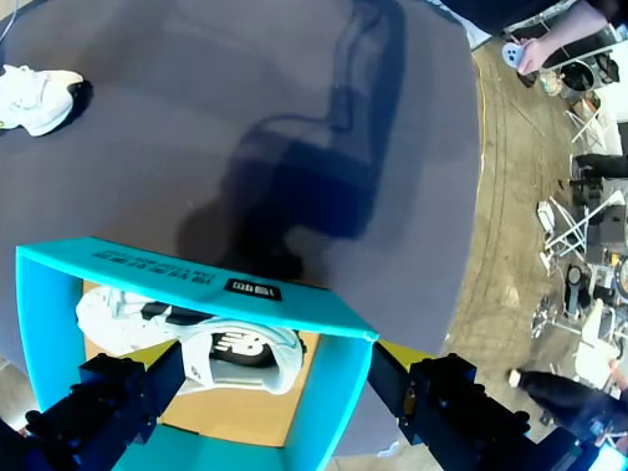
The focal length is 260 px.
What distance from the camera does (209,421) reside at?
0.314m

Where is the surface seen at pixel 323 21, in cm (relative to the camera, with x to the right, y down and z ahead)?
(3.1, -35.4, 33.0)

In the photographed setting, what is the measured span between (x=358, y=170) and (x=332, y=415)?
1.000ft

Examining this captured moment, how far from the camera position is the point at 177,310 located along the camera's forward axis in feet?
0.791

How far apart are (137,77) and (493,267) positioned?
1845 mm

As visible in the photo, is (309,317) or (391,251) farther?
(391,251)

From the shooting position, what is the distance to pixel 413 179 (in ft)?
1.212

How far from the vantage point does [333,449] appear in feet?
0.703

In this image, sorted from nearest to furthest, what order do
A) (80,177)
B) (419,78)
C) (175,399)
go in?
(80,177) < (175,399) < (419,78)

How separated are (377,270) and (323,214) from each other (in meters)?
0.110

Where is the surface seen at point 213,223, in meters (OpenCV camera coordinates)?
(-0.125, -0.016, 0.312)

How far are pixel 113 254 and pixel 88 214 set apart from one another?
11.2 cm

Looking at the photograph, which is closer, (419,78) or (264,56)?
(264,56)

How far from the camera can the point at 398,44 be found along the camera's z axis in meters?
0.359

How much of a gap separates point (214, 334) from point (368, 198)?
0.264 meters

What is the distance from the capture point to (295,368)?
0.223 m

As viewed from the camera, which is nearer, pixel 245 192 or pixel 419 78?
pixel 245 192

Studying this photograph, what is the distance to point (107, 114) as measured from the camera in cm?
26.8

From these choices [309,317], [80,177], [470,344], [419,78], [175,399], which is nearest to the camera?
[309,317]

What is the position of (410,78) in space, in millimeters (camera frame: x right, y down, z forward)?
(171, -261, 365)

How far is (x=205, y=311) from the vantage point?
18.2cm

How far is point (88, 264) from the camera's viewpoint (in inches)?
6.83

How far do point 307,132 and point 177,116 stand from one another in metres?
0.180
